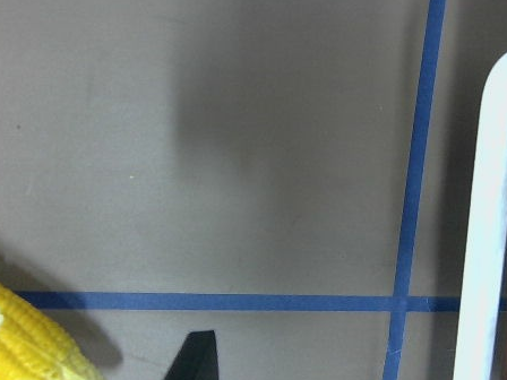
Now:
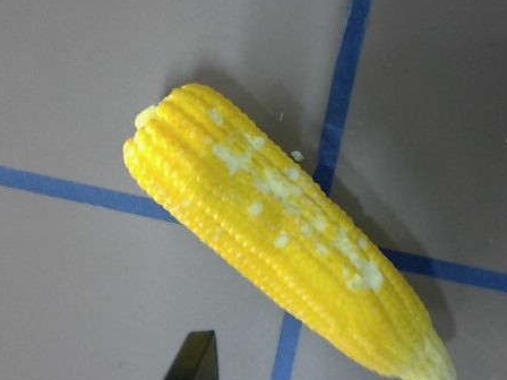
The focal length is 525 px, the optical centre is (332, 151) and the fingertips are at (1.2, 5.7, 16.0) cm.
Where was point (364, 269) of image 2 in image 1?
out of view
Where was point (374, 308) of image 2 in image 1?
out of view
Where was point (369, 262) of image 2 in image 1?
out of view
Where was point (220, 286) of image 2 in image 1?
out of view
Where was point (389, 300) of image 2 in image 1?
[12, 338]
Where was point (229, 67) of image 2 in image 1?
out of view
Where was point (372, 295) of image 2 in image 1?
out of view
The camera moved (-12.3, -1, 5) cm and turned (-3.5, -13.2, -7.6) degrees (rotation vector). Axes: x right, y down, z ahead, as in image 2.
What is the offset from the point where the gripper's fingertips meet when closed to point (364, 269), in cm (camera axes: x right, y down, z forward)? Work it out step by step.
In image 1: out of view, so can't triangulate
Estimated depth ≈ 22.6 cm
Right of the camera = (x - centre x) × depth / focal length = (364 - 332) × 22.6 / 525 = 1.4 cm
Down from the camera = (y - centre y) × depth / focal length = (269 - 151) × 22.6 / 525 = 5.1 cm
From the fingertips = (right, down, depth) - fingertips = (1.4, 5.1, 22.6) - (1.2, 5.7, 16.0) = (0.2, -0.6, 6.6) cm
Would the fingertips close on that exact spot? no
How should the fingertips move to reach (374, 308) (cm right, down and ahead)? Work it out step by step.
In image 1: out of view, so can't triangulate
Estimated depth ≈ 22.3 cm
Right of the camera = (x - centre x) × depth / focal length = (374 - 332) × 22.3 / 525 = 1.8 cm
Down from the camera = (y - centre y) × depth / focal length = (308 - 151) × 22.3 / 525 = 6.7 cm
From the fingertips = (right, down, depth) - fingertips = (1.8, 6.7, 22.3) - (1.2, 5.7, 16.0) = (0.6, 1.0, 6.3) cm
Would the fingertips close on that exact spot? no
